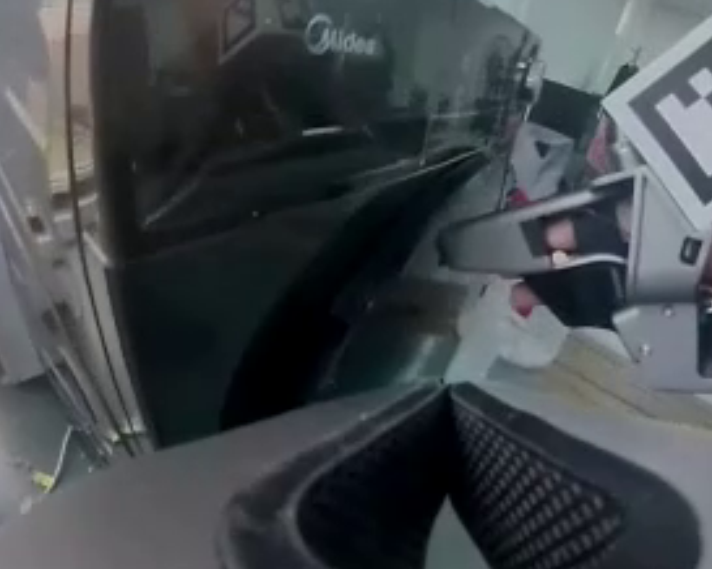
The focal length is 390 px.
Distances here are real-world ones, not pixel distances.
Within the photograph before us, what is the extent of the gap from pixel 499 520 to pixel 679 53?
0.548ft

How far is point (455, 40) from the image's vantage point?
24.4 cm

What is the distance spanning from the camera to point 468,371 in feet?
3.218

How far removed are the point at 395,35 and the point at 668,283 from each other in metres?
0.191

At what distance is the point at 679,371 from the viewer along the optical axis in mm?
148

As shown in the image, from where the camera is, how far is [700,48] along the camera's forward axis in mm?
91

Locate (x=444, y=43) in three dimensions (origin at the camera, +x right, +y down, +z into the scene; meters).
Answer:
(0.058, -0.169, 0.237)

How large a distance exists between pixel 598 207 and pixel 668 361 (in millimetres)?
83

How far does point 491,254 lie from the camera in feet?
0.599

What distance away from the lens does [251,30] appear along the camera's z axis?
0.440ft

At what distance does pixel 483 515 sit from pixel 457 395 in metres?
0.034

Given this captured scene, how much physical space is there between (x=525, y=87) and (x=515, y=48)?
93 mm

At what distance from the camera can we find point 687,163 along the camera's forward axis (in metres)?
0.103

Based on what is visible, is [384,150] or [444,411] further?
[384,150]

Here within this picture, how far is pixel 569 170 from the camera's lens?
2225 millimetres

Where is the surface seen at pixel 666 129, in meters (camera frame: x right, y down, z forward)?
(0.111, -0.052, 0.106)

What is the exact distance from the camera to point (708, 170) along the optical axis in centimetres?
9.9

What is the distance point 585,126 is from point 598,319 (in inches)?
100.85

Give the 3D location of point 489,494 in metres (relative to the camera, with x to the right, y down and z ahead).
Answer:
(0.032, 0.057, 0.099)

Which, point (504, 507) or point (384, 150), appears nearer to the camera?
point (504, 507)
